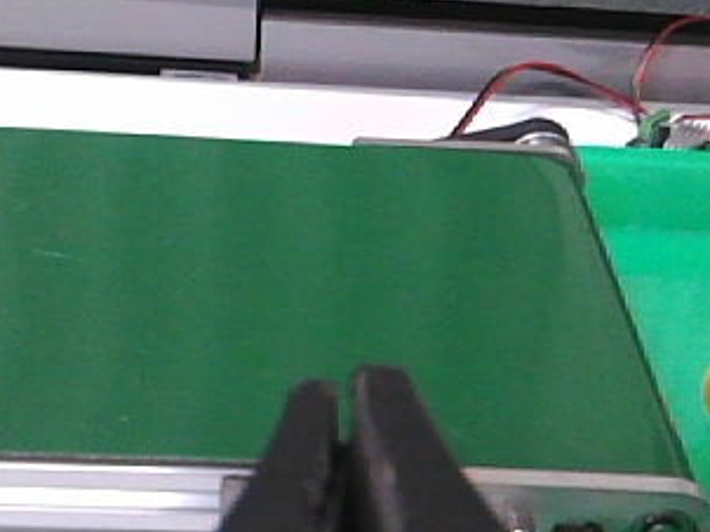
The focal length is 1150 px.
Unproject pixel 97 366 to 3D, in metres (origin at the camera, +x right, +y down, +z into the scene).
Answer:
(-0.064, 0.025, 0.292)

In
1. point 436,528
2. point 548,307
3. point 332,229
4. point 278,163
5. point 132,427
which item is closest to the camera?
point 436,528

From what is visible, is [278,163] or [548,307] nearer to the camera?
[548,307]

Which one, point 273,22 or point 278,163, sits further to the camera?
point 273,22

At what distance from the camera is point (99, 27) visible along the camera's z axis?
0.534 meters

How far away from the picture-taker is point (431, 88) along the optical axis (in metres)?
0.552

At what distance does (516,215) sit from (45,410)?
154 mm

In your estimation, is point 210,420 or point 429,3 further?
point 429,3

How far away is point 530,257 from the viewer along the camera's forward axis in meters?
0.339

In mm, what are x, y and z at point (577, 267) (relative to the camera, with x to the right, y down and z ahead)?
(65, 0, 337)

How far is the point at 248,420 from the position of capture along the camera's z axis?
28.1 cm

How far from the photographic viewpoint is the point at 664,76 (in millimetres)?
547

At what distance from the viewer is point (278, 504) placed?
89 millimetres

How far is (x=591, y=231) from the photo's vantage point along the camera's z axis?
1.155 ft

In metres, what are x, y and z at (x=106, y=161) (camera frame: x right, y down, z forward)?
(-0.079, -0.033, 0.366)

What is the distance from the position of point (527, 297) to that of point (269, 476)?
0.776ft

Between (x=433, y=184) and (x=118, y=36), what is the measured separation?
23.3cm

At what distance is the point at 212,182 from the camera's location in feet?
1.183

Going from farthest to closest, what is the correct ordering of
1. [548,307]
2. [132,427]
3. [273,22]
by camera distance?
[273,22]
[548,307]
[132,427]

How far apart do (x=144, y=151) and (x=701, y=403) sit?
0.202 meters

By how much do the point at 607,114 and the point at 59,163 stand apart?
0.917ft

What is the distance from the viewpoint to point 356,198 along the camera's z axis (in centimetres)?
35.9

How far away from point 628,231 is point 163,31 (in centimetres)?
23.3
